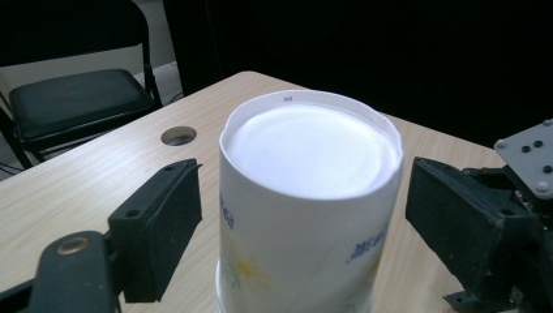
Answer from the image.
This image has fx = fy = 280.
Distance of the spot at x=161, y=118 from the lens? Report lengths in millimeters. 442 millimeters or so.
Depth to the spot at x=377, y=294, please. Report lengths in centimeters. It's about 23.7 centimeters away.
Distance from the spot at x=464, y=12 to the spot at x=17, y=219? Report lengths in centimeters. Looks like 90.3 centimeters.
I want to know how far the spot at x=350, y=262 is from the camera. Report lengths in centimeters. Looks like 8.8 centimeters.
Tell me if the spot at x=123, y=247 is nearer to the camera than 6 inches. yes
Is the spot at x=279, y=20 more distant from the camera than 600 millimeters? yes
